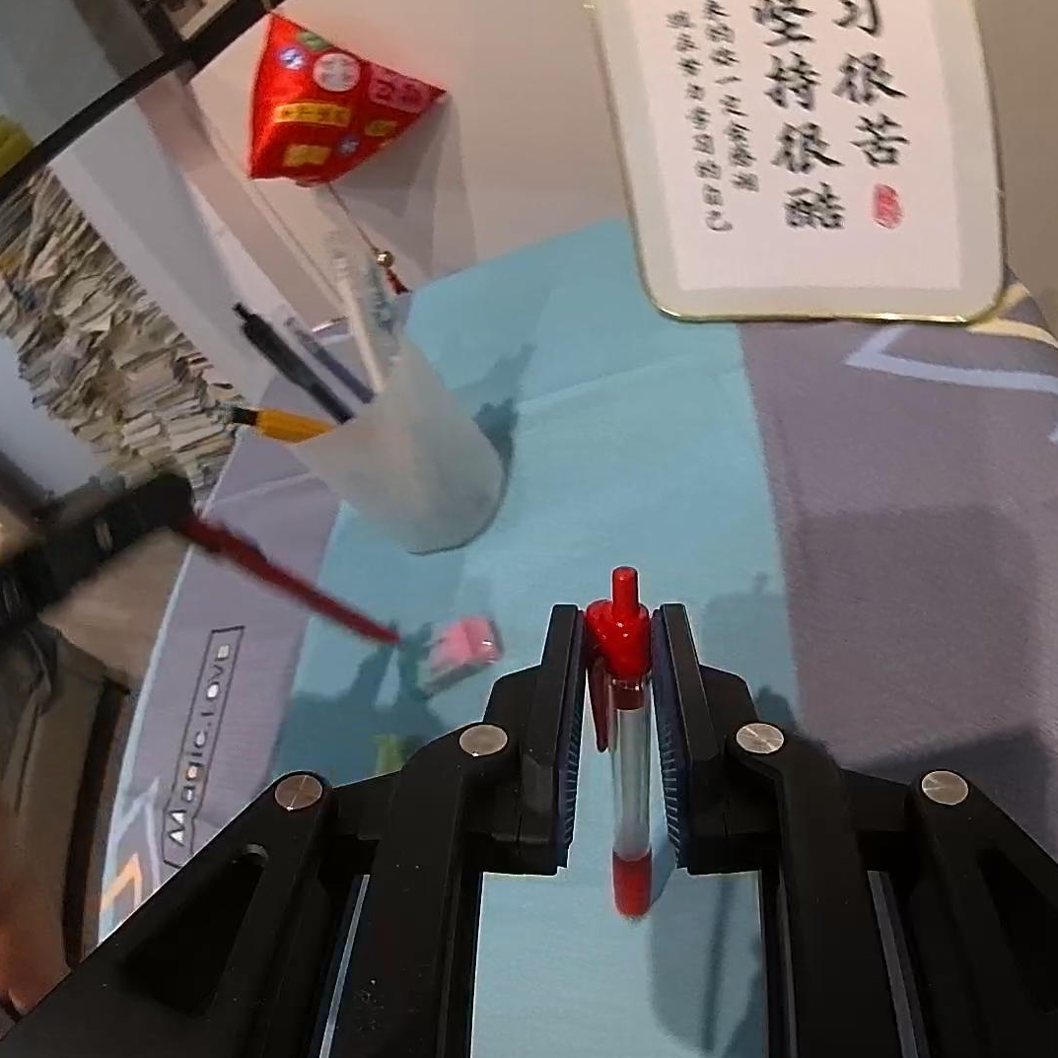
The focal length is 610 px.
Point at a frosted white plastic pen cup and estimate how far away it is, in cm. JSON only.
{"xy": [409, 461], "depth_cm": 25.0}
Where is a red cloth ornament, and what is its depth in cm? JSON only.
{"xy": [326, 109], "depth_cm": 43.8}
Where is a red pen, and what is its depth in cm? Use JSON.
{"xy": [617, 621], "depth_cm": 11.5}
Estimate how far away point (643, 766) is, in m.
0.119
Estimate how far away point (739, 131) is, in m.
0.260
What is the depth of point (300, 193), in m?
0.621
